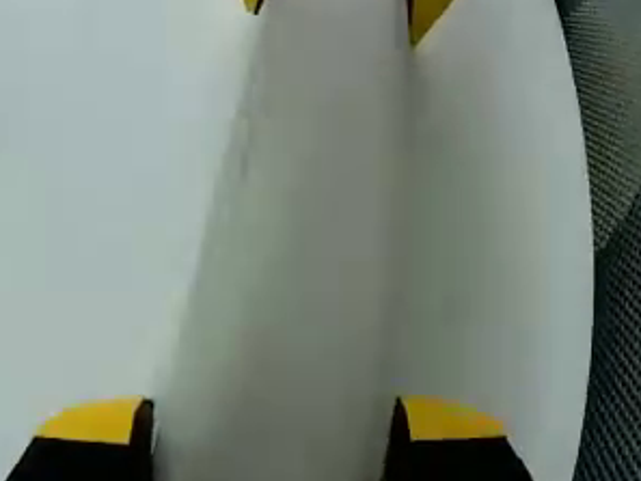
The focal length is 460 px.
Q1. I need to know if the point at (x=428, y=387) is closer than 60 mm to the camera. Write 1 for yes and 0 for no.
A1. 0

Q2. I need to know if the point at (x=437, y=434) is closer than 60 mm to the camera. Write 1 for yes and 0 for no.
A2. 0

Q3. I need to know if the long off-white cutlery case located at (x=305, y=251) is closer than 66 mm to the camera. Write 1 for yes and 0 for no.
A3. 0

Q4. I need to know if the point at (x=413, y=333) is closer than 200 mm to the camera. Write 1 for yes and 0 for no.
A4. 1

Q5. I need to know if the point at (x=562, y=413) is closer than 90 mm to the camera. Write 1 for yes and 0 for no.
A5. 0

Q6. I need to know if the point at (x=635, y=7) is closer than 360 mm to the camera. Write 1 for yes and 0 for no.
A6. 1

